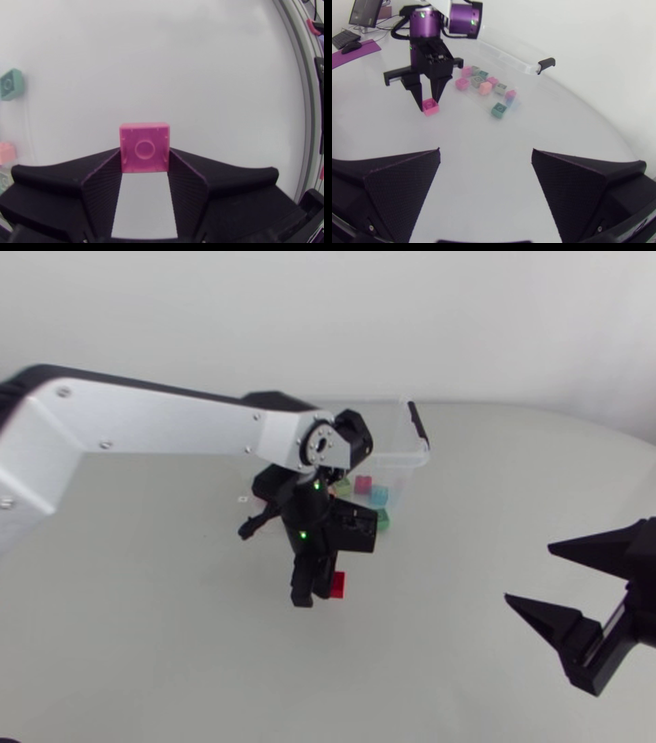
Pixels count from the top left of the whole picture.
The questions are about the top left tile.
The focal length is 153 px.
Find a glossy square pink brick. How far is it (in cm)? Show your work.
Pixel: (145, 146)
Opposite edges: (120, 148), (169, 147)
Apparent size = sqrt((169 - 120)**2 + (148 - 147)**2) = 49 px
Physical size ~ 3.1 cm
Distance = focal length * physical size / apparent size = 153 * 3.1 / 49 = 9.7 cm
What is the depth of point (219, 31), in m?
0.15
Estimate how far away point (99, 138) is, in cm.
15.2
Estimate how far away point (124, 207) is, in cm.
15.2
